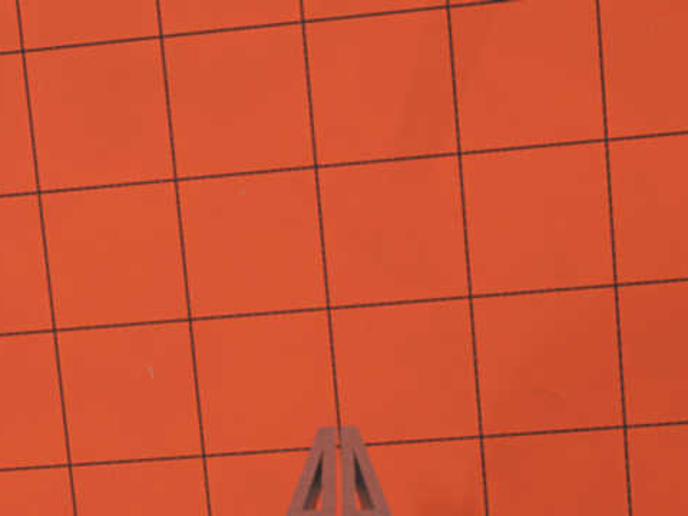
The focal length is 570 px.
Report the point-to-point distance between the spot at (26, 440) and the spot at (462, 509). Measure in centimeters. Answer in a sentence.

The 3D distance between the spot at (26, 440) and the spot at (462, 509) comes to 11.1cm.

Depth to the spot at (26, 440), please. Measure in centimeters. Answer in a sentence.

Seen from the camera, the spot at (26, 440) lies at a depth of 14.6cm.

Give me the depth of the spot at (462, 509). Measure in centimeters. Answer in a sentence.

The spot at (462, 509) lies at roughly 14.1cm from the camera.

